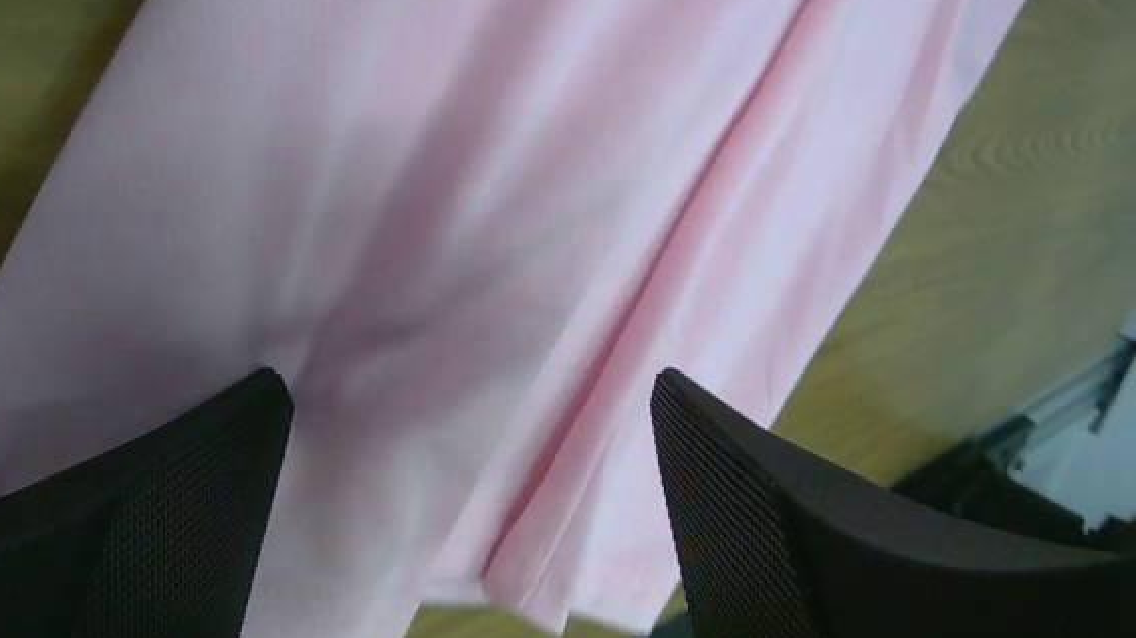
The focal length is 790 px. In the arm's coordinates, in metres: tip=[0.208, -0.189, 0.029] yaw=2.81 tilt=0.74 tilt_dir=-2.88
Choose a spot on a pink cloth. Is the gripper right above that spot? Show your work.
Pink cloth: pixel (511, 103)
Where the gripper would land: (406, 326)
Gap right in the picture ≈ 0.026 m
Gap up in the picture ≈ 0.043 m
Picture right, in the arm's axes = (cos(yaw), sin(yaw)) = (cos(2.81), sin(2.81)) = (-0.946, 0.326)
Picture up, in the arm's axes = (-sin(yaw), cos(yaw)) = (-0.326, -0.946)
Move = gap right × picture right + gap up × picture up = 0.026 × (-0.946, 0.326) + 0.043 × (-0.326, -0.946) = (-0.039, -0.032) m
Target = tip + move = (0.208, -0.189) + (-0.039, -0.032) = (0.169, -0.221) m
Distance to move = √((-0.039)² + (-0.032)²) = 0.050 m
Lined up (within 0.02 m)? 0.050 ≥ 0.02, so no
